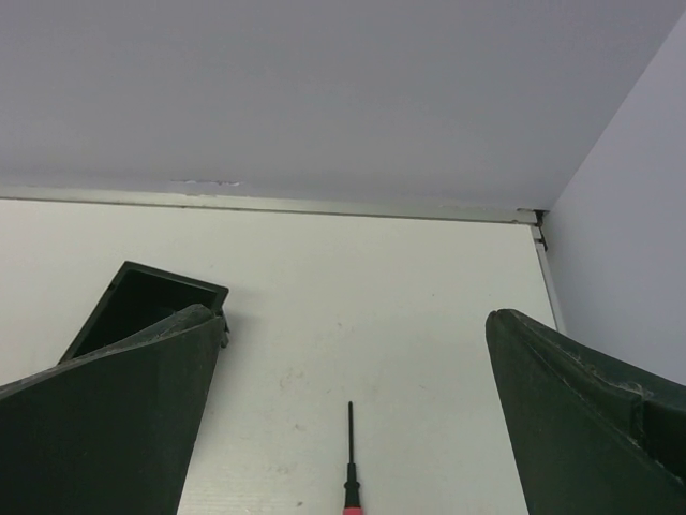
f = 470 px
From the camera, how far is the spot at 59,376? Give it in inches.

That's 3.4 in.

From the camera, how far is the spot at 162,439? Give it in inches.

That's 4.3 in.

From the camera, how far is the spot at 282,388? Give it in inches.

That's 20.4 in.

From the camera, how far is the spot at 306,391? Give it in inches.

That's 20.4 in.

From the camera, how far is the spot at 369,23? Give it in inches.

That's 17.9 in.

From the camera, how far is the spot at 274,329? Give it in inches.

That's 21.9 in.

